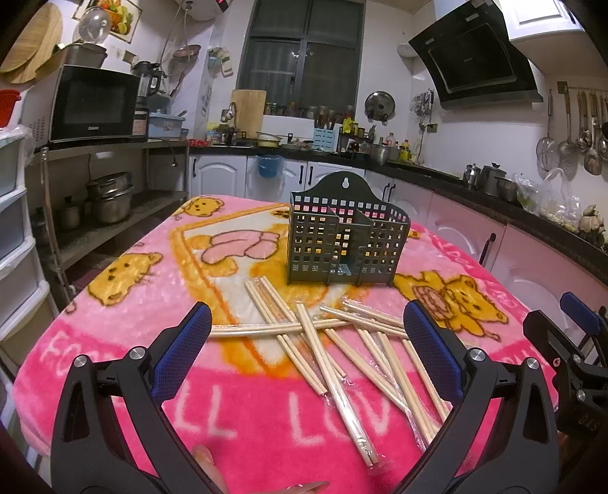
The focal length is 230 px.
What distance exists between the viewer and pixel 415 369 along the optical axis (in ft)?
0.647

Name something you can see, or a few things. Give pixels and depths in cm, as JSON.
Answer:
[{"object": "counter", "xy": [469, 197], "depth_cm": 56.9}, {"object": "chopsticks", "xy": [315, 353], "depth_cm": 20.6}]

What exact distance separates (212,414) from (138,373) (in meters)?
0.128

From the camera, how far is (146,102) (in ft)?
2.660

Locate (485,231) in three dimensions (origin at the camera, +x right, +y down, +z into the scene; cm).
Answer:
(51.4, -3.1, 51.9)

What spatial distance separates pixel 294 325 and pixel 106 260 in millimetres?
942

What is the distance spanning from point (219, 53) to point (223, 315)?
2.218 metres

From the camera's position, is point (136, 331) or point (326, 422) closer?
point (326, 422)

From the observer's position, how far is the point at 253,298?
290 mm

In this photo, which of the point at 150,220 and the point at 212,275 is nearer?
the point at 212,275

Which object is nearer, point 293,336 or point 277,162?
point 293,336

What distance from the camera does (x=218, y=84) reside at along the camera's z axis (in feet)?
5.518

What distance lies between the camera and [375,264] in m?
0.347

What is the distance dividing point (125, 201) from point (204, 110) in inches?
51.32

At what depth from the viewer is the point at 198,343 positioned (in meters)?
0.090

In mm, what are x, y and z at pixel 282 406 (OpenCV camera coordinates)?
(-18, 135, 157)

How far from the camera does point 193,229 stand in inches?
19.04

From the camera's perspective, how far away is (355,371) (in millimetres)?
199
